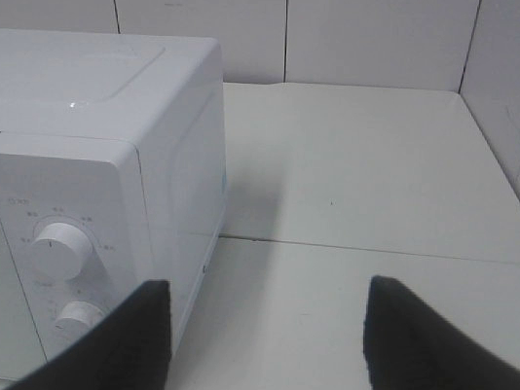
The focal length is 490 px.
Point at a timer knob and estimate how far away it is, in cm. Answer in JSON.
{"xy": [61, 252], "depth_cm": 31.7}
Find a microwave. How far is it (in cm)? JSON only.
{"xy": [92, 179], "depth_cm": 30.4}
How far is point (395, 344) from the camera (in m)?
0.098
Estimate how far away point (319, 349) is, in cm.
48.5
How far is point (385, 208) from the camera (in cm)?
69.4
